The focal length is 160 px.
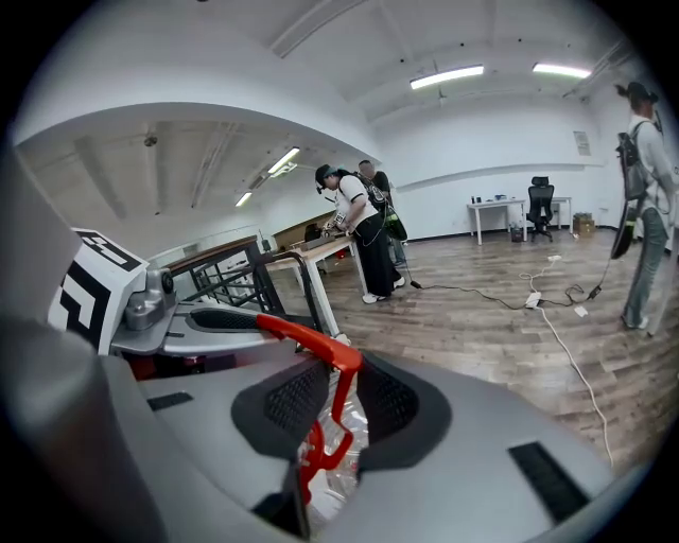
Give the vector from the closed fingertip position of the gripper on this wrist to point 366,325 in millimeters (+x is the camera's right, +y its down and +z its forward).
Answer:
(229, 402, 1272)

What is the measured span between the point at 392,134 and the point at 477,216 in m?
2.734

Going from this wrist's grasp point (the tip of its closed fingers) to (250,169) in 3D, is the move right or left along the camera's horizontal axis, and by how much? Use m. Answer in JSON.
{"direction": "left", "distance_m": 2.693}

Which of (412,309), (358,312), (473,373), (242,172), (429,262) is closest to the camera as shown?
(473,373)

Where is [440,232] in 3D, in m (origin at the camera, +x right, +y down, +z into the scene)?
(2.446, -1.024, 3.506)

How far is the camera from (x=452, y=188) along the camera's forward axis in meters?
2.926

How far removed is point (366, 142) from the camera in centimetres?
269.6

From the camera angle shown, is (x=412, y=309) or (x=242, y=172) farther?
(x=242, y=172)

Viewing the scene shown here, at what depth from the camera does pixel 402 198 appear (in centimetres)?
367.0

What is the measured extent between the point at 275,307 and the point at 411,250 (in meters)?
2.999

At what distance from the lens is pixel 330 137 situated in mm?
1786

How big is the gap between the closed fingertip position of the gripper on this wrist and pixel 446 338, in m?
1.168

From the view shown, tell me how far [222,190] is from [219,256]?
553.1cm

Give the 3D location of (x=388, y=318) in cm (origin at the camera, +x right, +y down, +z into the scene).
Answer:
(42.2, 39.8, 136.7)

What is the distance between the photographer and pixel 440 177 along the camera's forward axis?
2967 millimetres

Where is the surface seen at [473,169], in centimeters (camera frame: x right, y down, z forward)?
(282.3, -225.1, 245.7)

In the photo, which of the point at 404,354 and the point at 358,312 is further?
the point at 358,312

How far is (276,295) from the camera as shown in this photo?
1.245 m

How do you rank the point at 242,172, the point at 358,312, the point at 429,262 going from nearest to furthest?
the point at 358,312, the point at 429,262, the point at 242,172

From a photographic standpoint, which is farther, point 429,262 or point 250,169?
point 250,169

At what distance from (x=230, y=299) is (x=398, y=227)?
2.527 m

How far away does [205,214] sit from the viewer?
446.4 centimetres

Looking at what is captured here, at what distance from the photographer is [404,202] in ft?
12.082

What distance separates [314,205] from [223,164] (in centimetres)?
291.9

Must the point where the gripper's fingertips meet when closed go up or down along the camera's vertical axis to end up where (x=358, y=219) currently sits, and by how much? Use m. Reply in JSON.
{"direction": "up", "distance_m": 0.560}

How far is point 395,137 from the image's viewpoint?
300.3 centimetres

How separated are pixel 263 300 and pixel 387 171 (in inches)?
157.33
